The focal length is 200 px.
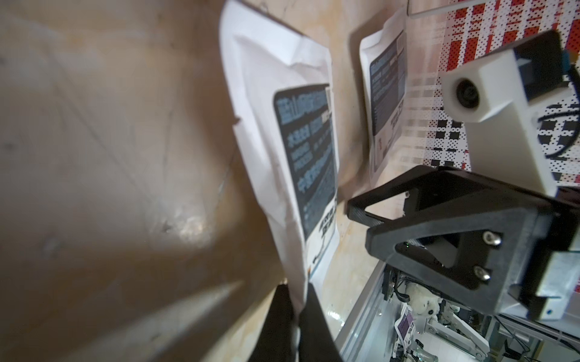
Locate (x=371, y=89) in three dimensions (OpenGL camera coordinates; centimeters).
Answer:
(5.5, 5.9, -14.4)

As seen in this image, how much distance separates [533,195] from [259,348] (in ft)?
0.586

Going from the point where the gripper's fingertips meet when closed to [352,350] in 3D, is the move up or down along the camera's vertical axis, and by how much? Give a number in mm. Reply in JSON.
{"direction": "down", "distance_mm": 159}

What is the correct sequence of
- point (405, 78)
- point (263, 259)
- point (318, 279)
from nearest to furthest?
point (263, 259) < point (318, 279) < point (405, 78)

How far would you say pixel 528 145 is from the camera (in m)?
0.119

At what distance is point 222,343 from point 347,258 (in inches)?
5.37

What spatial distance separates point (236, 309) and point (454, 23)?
0.761 metres

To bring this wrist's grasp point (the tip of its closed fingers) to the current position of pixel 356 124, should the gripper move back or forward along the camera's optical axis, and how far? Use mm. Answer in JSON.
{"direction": "forward", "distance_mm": 60}

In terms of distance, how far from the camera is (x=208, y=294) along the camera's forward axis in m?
0.077

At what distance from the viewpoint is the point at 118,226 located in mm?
51

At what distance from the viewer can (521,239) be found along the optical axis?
10.5 centimetres

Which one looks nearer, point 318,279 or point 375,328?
point 318,279

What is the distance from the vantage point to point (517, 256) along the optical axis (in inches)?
4.26

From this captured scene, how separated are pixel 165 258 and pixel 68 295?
0.020m

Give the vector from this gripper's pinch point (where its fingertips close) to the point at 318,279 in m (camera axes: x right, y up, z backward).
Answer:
(0.017, -0.013, -0.043)

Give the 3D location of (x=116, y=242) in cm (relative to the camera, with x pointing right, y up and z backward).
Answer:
(-4.4, -1.5, -5.1)

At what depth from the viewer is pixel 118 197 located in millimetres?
49

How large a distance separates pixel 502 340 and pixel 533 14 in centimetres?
84.4

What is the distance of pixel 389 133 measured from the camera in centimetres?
19.9

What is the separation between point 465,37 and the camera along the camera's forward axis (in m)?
0.522

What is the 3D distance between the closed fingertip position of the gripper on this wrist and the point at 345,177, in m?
0.091

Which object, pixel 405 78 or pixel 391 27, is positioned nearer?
pixel 391 27

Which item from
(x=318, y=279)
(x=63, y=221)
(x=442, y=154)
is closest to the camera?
(x=63, y=221)

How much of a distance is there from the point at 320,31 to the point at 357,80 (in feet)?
0.188

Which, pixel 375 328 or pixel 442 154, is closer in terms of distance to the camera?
pixel 375 328

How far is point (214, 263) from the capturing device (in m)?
0.077

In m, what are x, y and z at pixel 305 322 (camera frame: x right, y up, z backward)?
(0.004, -0.046, -0.069)
